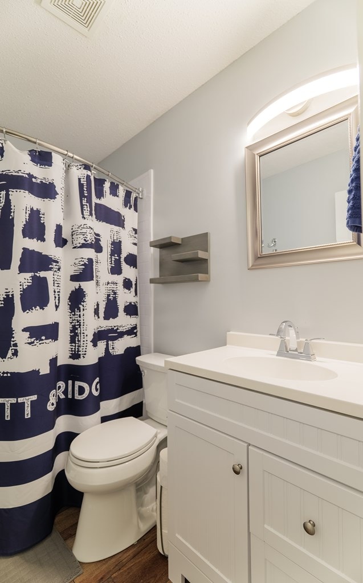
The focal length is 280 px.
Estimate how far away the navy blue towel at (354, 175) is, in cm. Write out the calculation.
Endpoints: (358, 128), (357, 234)
Actual size ≈ 35.6 cm
Size in pixels = √((358 - 357)² + (234 - 128)²) = 106 px
Distance from the camera = focal length × actual size / size in pixels = 280 × 35.6 / 106 = 94.0 cm
